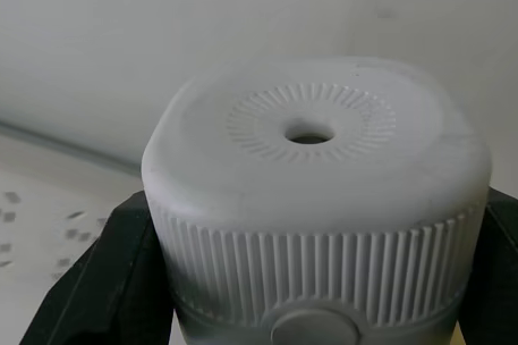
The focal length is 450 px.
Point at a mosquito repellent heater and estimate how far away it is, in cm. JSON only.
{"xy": [313, 196], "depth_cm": 6.1}
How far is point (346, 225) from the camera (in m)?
0.060
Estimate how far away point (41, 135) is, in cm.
20.7
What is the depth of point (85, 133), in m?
0.218
